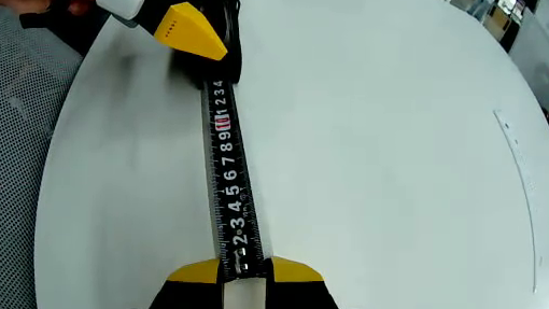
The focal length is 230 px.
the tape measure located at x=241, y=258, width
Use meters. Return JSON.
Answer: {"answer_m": 0.02}
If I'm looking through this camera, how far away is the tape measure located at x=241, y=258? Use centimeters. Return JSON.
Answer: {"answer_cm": 11}
